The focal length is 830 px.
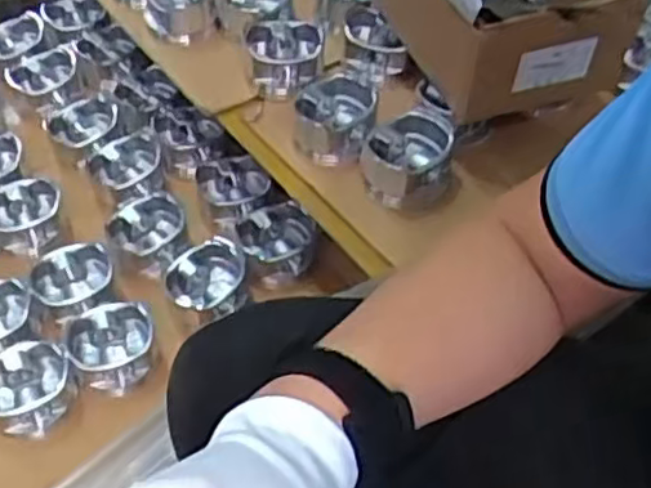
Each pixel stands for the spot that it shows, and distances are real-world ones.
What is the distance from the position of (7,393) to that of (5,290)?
0.329 ft

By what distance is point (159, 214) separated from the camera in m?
0.795

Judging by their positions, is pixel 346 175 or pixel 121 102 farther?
pixel 121 102

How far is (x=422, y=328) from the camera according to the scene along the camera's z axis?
38.7cm

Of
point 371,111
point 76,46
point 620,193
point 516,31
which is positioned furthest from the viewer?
point 76,46

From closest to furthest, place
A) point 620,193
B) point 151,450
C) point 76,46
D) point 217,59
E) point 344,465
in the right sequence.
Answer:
1. point 344,465
2. point 620,193
3. point 151,450
4. point 217,59
5. point 76,46

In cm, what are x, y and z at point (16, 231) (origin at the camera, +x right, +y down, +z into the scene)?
(-29.1, -1.2, 76.8)

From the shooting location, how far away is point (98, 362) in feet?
2.337

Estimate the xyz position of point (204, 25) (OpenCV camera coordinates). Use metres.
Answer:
(-0.119, -0.216, 0.810)

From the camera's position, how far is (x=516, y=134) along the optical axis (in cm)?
74.3

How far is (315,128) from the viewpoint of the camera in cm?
71.3

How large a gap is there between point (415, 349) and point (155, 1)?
22.40 inches

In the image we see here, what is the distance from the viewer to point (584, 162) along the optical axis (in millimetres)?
395

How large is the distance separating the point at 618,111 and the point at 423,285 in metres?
0.120

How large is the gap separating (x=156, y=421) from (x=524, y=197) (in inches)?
9.90

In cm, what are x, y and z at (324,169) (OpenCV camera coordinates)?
(-0.1, -6.5, 72.1)

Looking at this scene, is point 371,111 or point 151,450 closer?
point 151,450

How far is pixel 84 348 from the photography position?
716 millimetres

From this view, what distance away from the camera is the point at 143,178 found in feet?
2.654

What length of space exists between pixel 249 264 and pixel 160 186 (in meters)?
0.139

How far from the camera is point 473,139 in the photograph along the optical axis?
72.7 cm

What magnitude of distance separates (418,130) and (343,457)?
1.405ft

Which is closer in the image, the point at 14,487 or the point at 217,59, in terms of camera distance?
the point at 14,487
